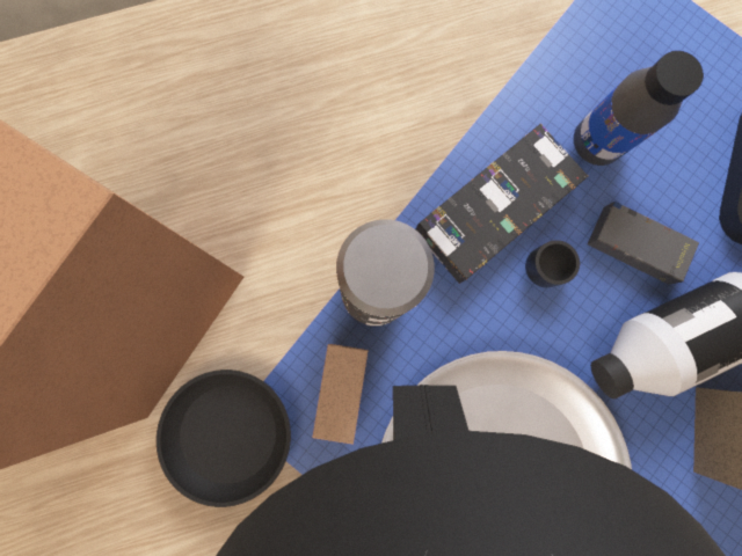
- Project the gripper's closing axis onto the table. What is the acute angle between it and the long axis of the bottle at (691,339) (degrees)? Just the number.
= 24
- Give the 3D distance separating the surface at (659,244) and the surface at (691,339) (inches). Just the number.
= 3
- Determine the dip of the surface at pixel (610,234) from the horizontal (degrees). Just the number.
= 0
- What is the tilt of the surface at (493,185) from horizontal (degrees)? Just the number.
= 0
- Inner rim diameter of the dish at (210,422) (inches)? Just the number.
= 4
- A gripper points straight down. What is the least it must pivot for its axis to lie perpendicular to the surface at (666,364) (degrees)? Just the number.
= 35
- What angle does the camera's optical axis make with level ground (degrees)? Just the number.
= 82
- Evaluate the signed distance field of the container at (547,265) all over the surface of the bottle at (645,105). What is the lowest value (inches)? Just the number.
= 3
